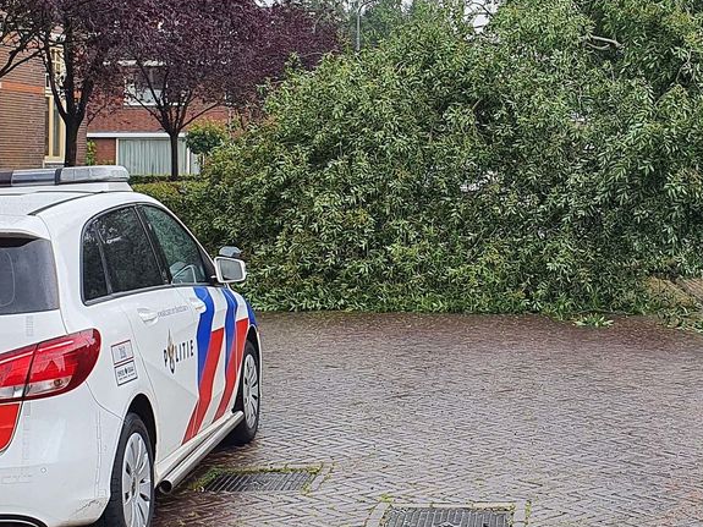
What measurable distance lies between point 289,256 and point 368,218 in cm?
106

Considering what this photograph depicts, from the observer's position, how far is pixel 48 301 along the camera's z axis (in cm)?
524

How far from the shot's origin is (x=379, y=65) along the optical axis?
675 inches

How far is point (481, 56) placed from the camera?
16668 millimetres

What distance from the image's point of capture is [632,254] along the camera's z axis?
51.7ft

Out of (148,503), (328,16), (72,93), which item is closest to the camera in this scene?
(148,503)

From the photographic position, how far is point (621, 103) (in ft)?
52.8

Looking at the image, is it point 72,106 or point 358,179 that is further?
point 72,106

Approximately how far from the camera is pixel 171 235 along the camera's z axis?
7205 mm

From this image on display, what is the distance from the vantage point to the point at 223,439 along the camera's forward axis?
7708 millimetres

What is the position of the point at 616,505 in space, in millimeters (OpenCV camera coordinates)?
(1293, 1180, 6733)

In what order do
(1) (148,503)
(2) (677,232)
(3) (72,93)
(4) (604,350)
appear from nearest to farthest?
(1) (148,503) < (4) (604,350) < (2) (677,232) < (3) (72,93)

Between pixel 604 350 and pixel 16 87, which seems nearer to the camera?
pixel 604 350

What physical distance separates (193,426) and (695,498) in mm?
2524

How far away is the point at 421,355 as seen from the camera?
12.5m

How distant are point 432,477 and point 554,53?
10196 millimetres

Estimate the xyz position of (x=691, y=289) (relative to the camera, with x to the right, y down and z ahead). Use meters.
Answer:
(4.45, 0.33, 18.05)

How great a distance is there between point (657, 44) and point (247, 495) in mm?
11333

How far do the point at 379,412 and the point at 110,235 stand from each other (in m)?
3.72

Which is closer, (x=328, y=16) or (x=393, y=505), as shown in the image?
(x=393, y=505)

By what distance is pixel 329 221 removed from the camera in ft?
53.2

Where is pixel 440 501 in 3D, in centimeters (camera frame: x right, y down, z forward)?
(44, 118, 683)

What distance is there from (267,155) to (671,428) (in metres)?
9.12
